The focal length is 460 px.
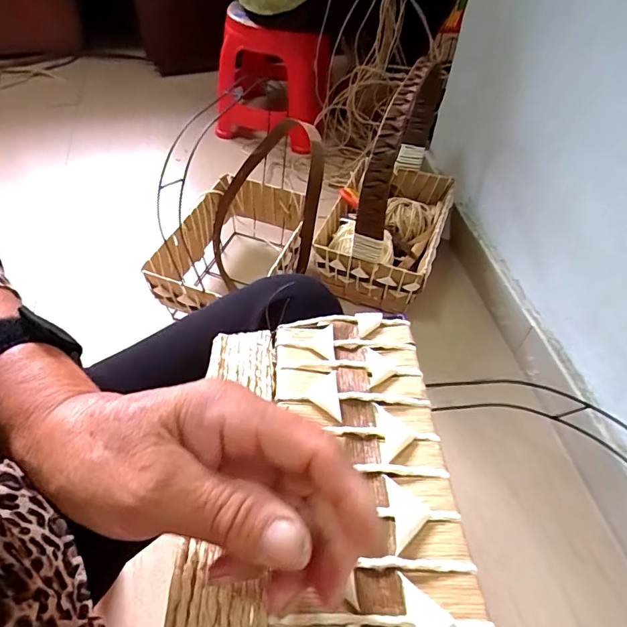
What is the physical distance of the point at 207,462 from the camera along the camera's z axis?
0.170m

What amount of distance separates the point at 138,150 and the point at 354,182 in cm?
91.9

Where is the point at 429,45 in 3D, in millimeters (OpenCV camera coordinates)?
(327, -759, 1308)

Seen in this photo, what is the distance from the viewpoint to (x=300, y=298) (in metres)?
0.425

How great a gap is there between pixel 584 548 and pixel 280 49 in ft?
4.240

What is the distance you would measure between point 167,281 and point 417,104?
65.8 cm

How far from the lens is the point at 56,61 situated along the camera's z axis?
61.84 inches

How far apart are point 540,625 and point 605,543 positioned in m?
0.175

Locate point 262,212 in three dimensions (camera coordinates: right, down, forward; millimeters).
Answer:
(-118, -235, 1078)

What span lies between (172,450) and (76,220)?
1.858 meters

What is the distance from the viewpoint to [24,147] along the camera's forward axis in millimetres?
1679

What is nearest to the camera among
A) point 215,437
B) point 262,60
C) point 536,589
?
point 215,437

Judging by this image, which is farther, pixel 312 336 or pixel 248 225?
pixel 248 225

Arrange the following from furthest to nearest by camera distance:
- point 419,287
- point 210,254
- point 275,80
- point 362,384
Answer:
point 275,80
point 210,254
point 419,287
point 362,384

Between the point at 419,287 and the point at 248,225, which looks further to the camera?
the point at 248,225

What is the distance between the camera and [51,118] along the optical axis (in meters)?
1.629

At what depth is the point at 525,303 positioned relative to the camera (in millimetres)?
887

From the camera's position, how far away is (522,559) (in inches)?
28.29

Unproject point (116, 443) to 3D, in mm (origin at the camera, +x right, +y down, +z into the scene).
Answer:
(-72, 47, 168)

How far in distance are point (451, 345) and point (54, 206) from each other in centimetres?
156.0

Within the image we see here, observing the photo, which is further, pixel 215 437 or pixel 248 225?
pixel 248 225

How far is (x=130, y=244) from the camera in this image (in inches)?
69.93

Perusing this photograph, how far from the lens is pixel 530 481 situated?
78.7 centimetres
